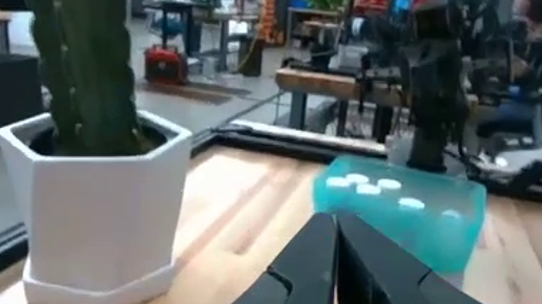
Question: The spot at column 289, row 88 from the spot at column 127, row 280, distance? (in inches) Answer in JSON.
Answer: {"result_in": 60.6}

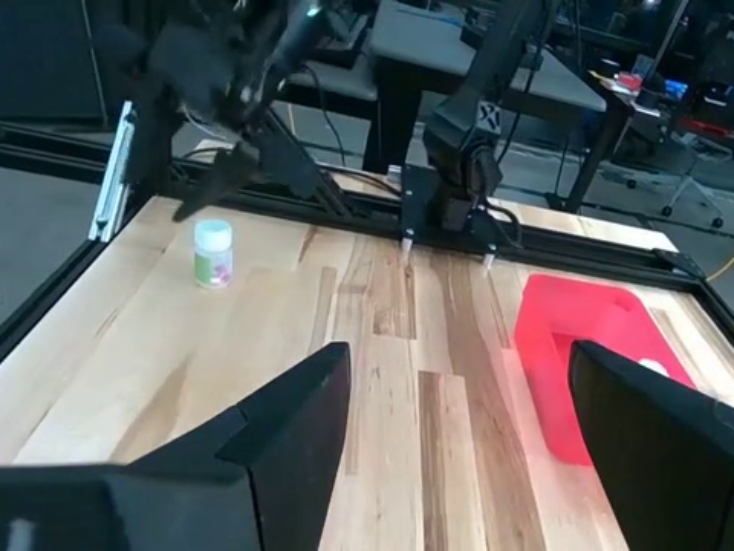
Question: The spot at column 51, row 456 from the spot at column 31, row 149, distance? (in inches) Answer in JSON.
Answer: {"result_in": 16.9}

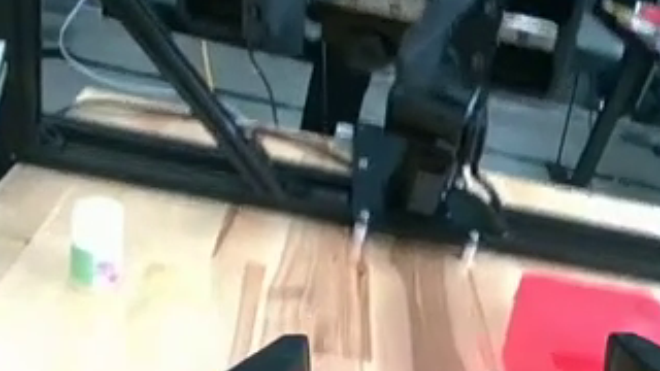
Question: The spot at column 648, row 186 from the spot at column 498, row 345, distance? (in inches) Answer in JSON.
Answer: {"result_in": 120.6}

